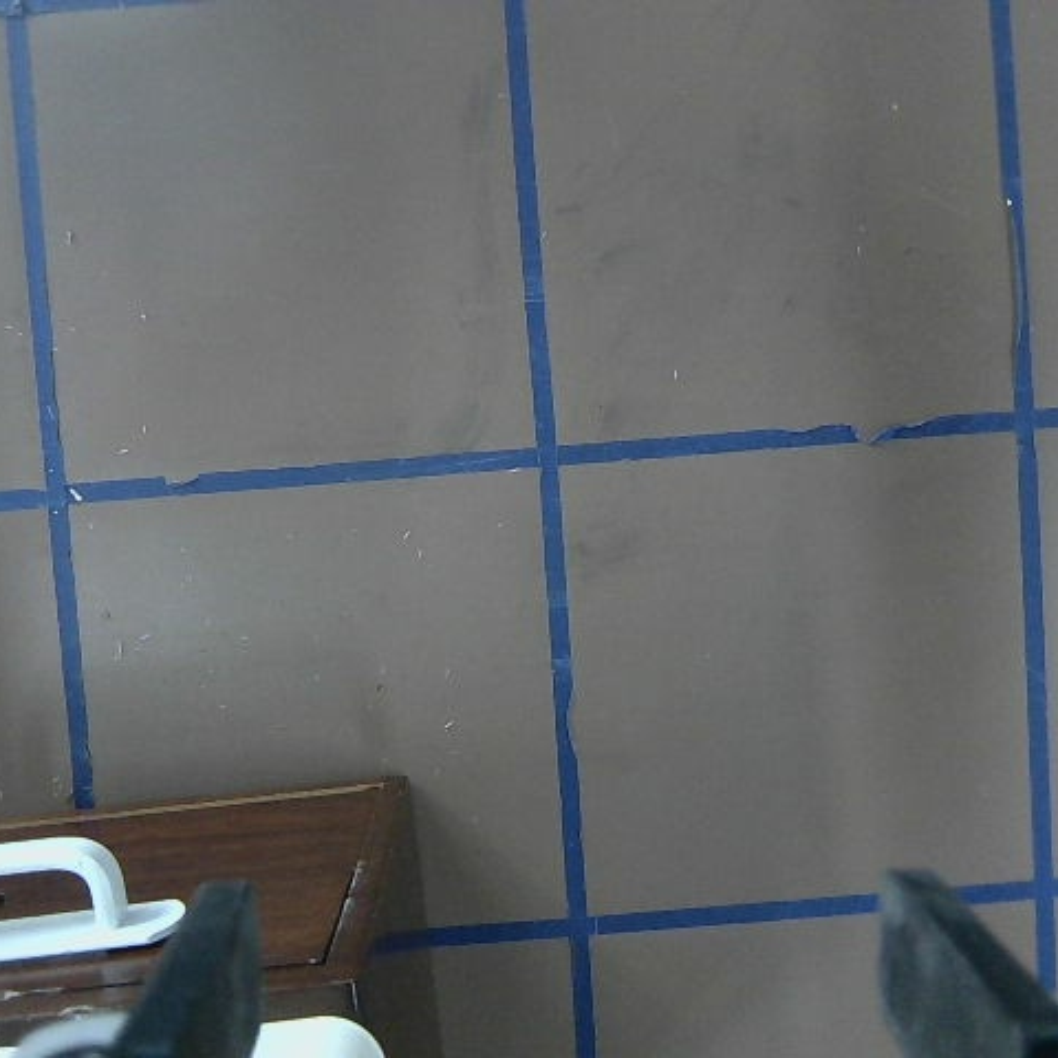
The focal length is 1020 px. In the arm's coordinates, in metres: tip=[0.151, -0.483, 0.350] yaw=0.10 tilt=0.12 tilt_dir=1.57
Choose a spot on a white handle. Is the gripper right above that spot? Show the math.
White handle: pixel (115, 924)
Spot straight below the gripper: (508, 656)
Gap right in the picture ≈ -0.153 m
Gap up in the picture ≈ -0.082 m
Picture right, in the arm's axes = (cos(yaw), sin(yaw)) = (cos(0.10), sin(0.10)) = (0.995, 0.100)
Picture up, in the arm's axes = (-sin(yaw), cos(yaw)) = (-0.100, 0.995)
Move = gap right * picture right + gap up * picture up = -0.153 * (0.995, 0.100) + (-0.082) * (-0.100, 0.995) = (-0.144, -0.097) m
Goal = tip + move = (0.151, -0.483) + (-0.144, -0.097) = (0.007, -0.580) m
Distance to move = sqrt((-0.144)^2 + (-0.097)^2) = 0.174 m
Lined up (within 0.02 m)? 0.174 >= 0.02, so no
